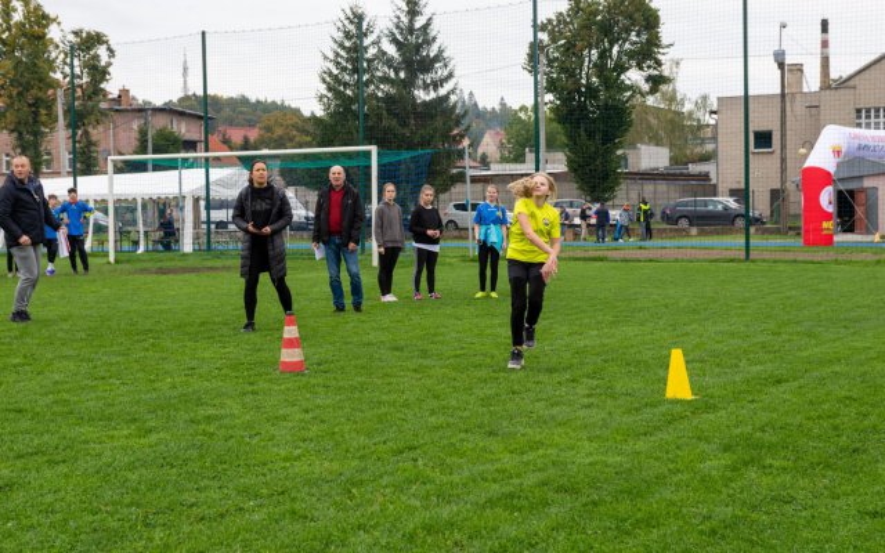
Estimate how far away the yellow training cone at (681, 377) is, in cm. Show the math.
Endpoints: (679, 347), (679, 399)
True size ≈ 35.6 cm
Size in pixels = 399 - 347 = 52 px
Focal length ≈ 1030 px
Depth = focal length × true size / size in pixels = 1030 × 35.6 / 52 = 705.2 cm
